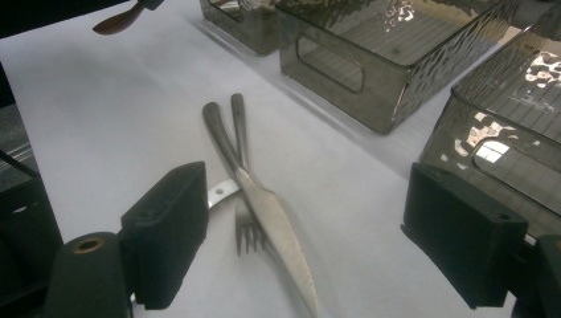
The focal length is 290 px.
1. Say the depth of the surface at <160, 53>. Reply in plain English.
The camera is 0.378 metres from the surface at <160, 53>.
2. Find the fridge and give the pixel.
I'd need a view that shows the fridge, and this one doesn't.
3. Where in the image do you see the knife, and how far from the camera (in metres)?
<275, 232>, 0.201 metres
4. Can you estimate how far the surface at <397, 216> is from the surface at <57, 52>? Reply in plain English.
Somewhere around 0.472 metres.
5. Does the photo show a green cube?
No
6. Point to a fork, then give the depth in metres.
<244, 199>, 0.232 metres
